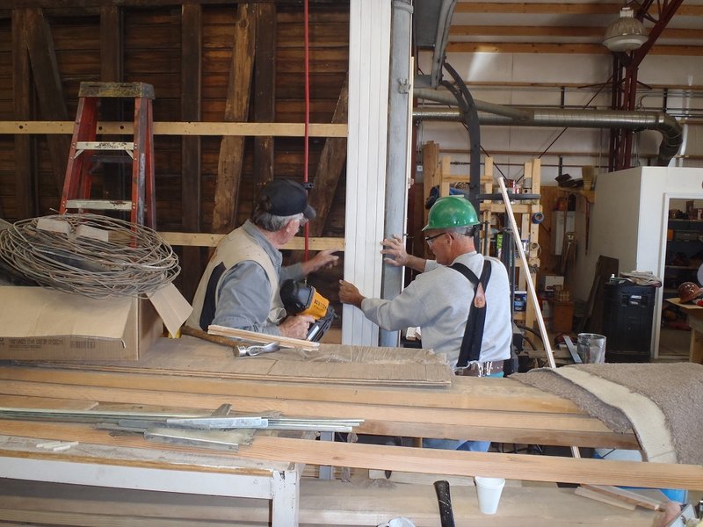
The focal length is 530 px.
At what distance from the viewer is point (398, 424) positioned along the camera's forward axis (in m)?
1.40

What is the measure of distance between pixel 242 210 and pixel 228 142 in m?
0.42

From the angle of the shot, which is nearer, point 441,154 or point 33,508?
point 33,508

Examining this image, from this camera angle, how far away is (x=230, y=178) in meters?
3.20

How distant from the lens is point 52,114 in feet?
10.7

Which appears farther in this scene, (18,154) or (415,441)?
(18,154)

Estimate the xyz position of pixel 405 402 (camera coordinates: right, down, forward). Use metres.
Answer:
(0.15, 0.39, 1.49)

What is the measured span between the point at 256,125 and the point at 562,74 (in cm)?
900

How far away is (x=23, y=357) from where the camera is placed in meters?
1.68

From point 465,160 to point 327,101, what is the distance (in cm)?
796

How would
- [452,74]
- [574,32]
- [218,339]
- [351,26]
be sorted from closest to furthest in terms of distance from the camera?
[218,339] < [351,26] < [452,74] < [574,32]

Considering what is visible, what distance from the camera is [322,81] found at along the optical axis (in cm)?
308

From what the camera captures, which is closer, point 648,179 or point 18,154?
point 18,154

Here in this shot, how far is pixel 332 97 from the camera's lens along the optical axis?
3086mm

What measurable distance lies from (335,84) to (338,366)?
6.27ft

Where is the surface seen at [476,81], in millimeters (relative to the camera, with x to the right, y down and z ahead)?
(2391, -3482, 10180)

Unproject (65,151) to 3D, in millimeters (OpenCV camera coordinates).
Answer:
(-1773, -695, 3305)

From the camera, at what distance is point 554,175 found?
1068cm

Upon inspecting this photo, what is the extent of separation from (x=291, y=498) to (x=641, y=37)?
8.96 meters

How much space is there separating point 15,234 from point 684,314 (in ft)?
34.3

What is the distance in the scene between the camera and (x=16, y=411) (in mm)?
1392

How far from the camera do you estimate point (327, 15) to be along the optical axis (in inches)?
118

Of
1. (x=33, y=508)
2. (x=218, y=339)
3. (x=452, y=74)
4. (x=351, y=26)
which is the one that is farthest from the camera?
(x=452, y=74)
